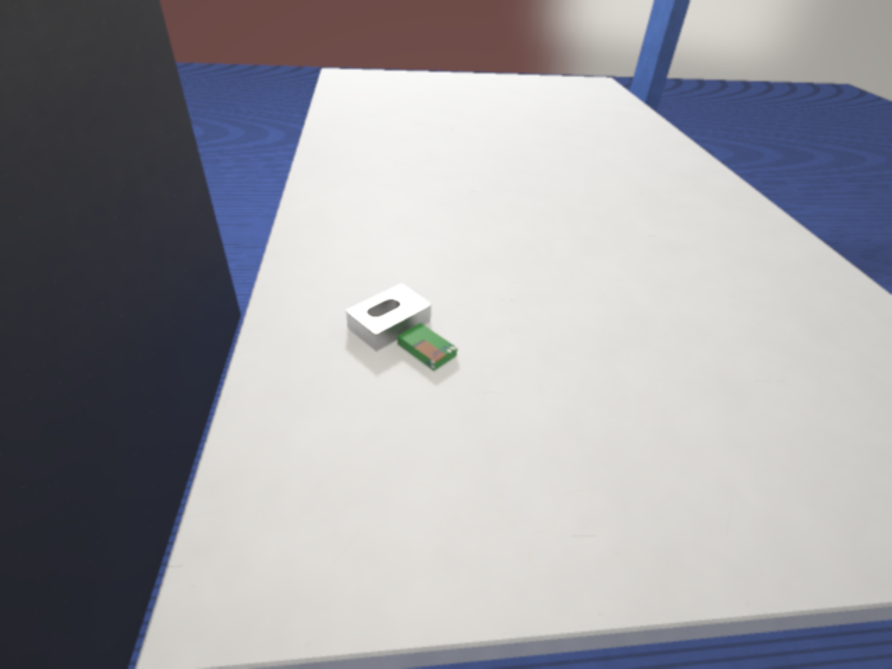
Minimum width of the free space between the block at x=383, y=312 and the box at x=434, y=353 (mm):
5
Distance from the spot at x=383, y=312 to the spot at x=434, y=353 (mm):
87
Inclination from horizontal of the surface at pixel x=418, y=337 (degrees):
0
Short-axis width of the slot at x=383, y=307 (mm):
21
